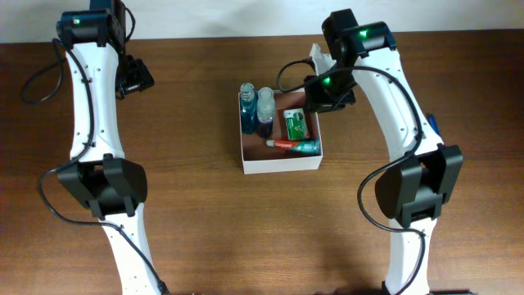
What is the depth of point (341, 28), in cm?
66.4
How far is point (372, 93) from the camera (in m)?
0.583
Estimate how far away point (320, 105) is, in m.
0.744
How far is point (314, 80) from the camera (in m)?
0.754
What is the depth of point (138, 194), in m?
0.585
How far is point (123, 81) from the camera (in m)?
0.713
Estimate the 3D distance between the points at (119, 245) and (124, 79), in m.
0.307
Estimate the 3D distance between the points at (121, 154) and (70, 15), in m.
0.223
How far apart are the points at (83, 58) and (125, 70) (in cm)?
14.2
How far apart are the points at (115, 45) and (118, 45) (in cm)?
1.3
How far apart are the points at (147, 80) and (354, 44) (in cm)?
42.3
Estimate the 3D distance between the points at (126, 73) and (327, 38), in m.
0.384
